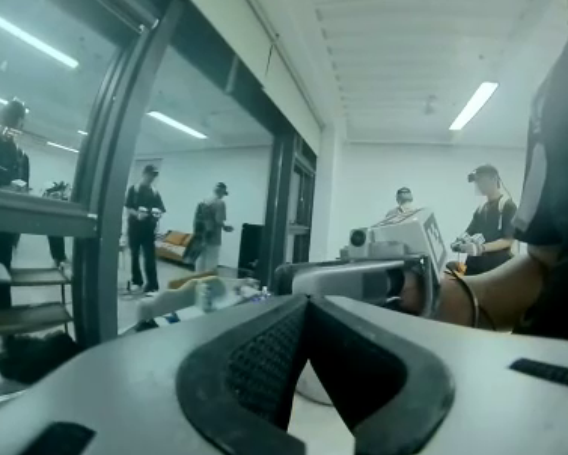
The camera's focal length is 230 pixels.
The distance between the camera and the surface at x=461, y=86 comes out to 1.84 metres.
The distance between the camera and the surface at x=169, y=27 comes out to 0.68 metres.
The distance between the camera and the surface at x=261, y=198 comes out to 2.25 metres.
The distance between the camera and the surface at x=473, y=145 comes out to 2.93 metres.
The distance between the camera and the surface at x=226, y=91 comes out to 1.48 metres.
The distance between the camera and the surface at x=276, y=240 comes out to 2.23 metres.
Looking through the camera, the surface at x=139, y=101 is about 0.68 metres away.
